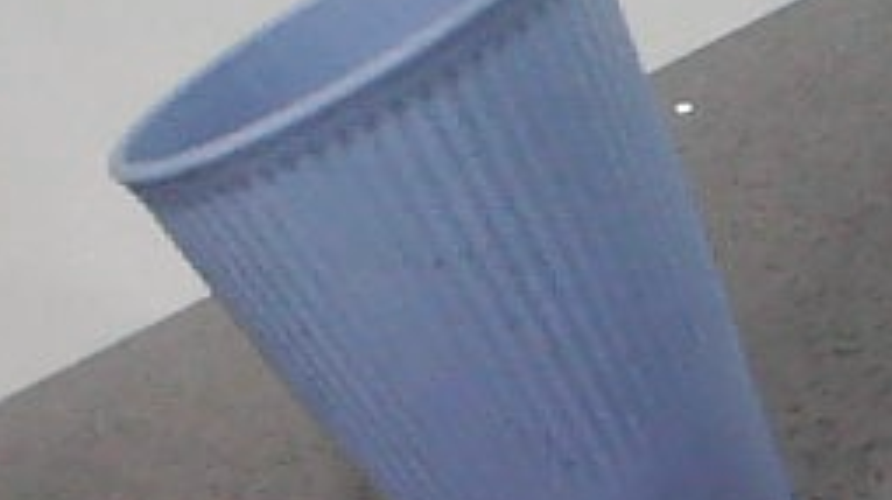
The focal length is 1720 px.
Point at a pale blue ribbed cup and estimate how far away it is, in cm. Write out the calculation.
Position in the image: (473, 281)
Endpoints: (311, 411), (699, 217)
Size in the image = √((699 - 311)² + (411 - 217)²) = 434 px
Physical size ≈ 6.5 cm
Distance = focal length × physical size / size in the image = 1720 × 6.5 / 434 = 25.8 cm
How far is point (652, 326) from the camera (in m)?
0.248
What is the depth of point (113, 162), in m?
0.257
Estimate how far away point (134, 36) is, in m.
0.548
